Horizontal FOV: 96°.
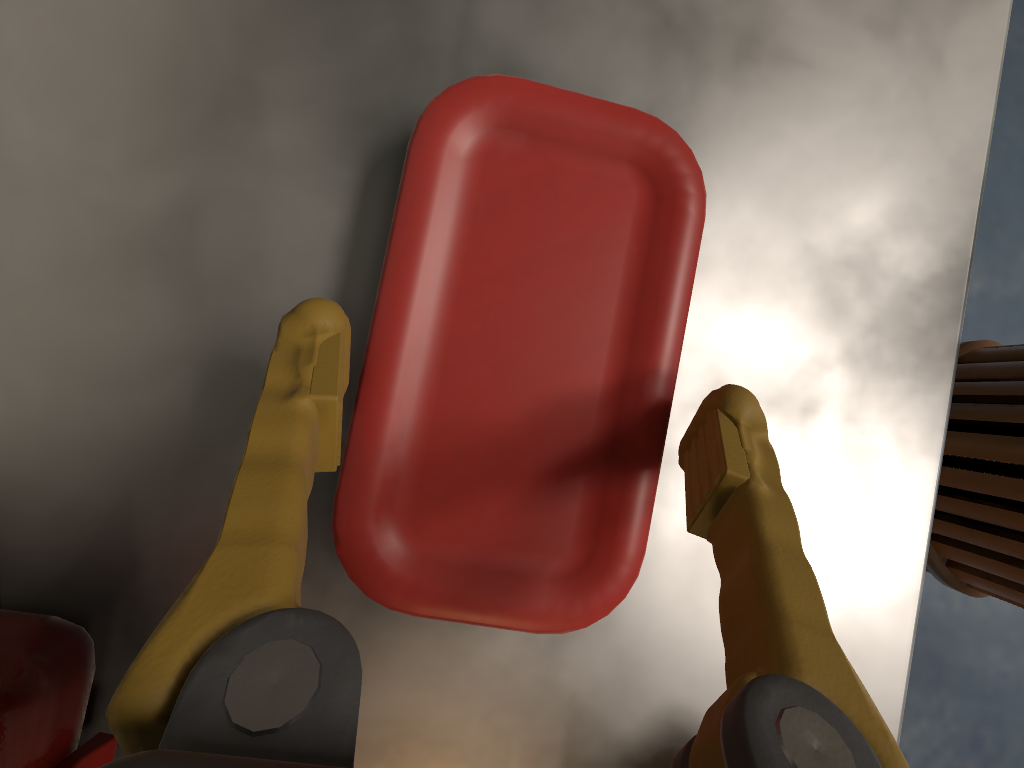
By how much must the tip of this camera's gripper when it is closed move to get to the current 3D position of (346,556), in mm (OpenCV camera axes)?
(-53, 51, -2)

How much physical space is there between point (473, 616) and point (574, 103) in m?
0.161

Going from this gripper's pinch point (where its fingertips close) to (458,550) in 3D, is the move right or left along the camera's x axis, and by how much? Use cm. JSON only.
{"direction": "left", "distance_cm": 2.1}

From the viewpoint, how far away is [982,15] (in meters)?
0.192

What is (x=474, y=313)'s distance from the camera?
0.470ft

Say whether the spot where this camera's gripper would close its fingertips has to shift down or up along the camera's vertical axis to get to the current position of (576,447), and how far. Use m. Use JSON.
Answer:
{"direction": "down", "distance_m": 0.020}

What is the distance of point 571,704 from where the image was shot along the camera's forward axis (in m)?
0.167

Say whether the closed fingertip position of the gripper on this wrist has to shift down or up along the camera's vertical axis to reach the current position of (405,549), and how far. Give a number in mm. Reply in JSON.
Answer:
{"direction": "down", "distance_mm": 51}

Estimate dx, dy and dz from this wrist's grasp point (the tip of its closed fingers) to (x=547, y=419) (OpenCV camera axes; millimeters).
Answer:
(7, 11, 9)

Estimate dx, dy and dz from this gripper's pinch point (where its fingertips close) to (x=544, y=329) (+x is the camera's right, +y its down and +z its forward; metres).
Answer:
(0.006, -0.017, 0.010)

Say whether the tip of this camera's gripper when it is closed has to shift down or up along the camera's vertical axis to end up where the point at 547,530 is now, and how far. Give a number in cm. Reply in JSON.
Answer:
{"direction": "down", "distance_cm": 4.6}

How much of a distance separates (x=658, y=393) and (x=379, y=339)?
0.088m

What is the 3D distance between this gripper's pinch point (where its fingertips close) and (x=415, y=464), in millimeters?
42

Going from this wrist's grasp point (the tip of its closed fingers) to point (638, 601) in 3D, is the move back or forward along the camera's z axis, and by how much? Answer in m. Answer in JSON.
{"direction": "forward", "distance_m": 0.035}

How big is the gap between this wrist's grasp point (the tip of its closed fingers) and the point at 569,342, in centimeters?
2.2

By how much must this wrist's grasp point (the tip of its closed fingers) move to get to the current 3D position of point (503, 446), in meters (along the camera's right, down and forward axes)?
(-0.007, 0.020, 0.008)

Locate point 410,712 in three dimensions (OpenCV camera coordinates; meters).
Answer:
(-0.036, 0.115, 0.161)

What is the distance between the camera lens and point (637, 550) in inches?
5.64

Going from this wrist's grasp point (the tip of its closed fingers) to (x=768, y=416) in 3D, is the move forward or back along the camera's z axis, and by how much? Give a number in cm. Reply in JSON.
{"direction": "forward", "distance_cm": 4.2}

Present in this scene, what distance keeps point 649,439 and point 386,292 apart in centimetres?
9.3
